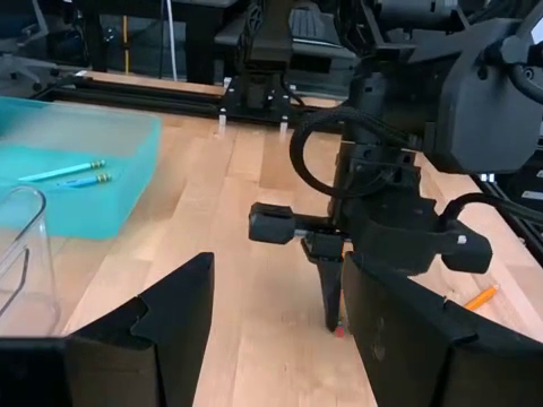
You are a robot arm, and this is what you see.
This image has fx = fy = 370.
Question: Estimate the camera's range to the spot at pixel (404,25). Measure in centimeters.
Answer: 25.6 cm

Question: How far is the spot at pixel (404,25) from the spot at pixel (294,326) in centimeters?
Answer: 24.2 cm

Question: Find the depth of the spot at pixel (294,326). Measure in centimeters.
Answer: 30.9 cm

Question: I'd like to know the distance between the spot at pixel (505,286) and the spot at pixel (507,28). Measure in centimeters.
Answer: 29.7 cm

